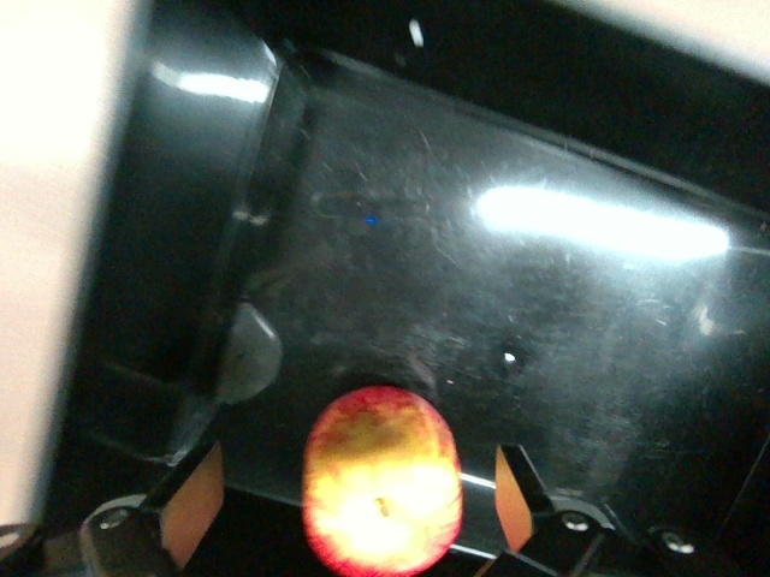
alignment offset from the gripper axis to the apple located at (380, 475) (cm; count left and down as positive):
(-0.7, +0.7)
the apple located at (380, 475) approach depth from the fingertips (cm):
1.0
